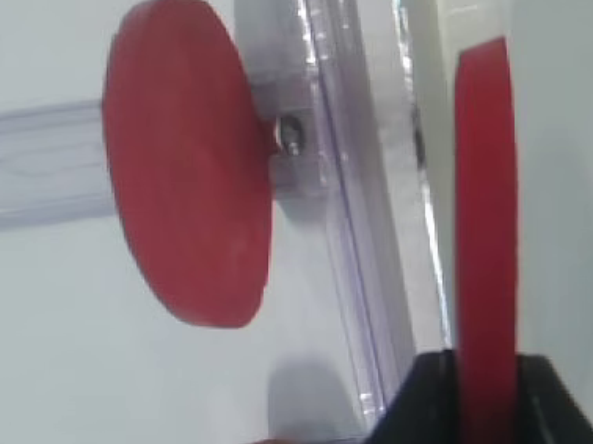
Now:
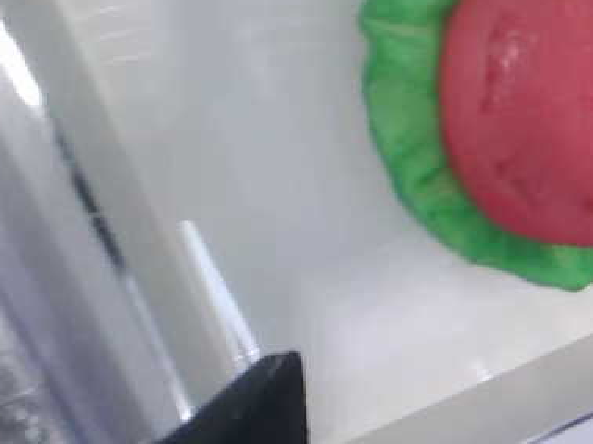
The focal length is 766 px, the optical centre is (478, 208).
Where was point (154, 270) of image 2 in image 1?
hidden
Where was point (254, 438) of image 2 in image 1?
on the gripper
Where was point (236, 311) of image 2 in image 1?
hidden
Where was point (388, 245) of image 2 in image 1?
out of view
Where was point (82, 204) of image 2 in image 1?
hidden
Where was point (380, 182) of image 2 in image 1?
out of view
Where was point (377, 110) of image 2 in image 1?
out of view
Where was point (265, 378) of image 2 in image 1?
on the gripper
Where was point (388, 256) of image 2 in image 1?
out of view
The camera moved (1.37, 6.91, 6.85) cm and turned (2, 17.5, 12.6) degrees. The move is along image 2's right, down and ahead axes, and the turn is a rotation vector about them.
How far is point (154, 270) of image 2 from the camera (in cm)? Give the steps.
Match in image 1: hidden, so can't triangulate
Estimated depth ≈ 18.4 cm
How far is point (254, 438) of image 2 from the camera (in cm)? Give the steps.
Match in image 1: it moves with the camera, so can't triangulate
Estimated depth ≈ 9.5 cm
